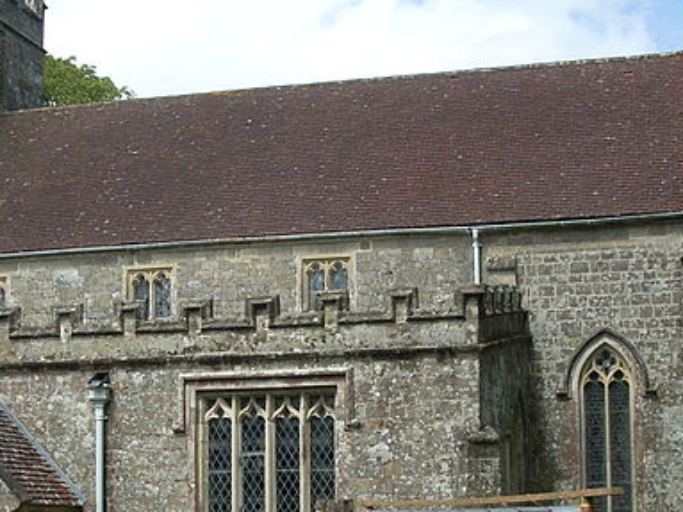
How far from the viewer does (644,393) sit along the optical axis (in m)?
22.6

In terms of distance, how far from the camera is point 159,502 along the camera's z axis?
19.5 metres

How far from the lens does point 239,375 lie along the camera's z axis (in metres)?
19.5

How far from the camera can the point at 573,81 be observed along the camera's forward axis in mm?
27164

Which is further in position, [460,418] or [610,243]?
[610,243]

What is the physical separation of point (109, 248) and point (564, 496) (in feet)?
48.6

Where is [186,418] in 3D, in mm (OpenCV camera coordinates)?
(-2120, 2219, 19619)

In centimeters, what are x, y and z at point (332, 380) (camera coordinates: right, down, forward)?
(-12, 168, 1929)

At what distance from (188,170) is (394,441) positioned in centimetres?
975

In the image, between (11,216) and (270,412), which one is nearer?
(270,412)

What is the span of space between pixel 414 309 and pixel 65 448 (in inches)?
207

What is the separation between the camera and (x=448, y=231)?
23863mm

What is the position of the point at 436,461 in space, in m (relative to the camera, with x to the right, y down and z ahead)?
(1.23, 2.67, 18.66)

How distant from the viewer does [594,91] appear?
2661 centimetres

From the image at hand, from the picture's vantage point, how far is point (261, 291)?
966 inches

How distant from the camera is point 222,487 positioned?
64.4 ft

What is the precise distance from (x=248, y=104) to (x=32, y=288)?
618 centimetres

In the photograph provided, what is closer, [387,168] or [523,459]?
[523,459]

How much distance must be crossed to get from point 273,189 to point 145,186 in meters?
2.67

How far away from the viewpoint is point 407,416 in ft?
62.0

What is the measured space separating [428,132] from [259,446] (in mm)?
8930
